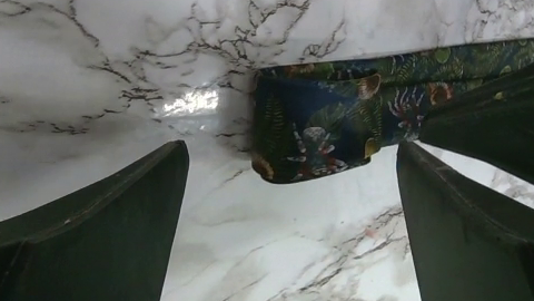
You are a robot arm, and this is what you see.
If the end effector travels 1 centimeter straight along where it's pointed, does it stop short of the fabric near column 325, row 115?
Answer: Yes.
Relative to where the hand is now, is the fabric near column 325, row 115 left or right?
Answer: Right.
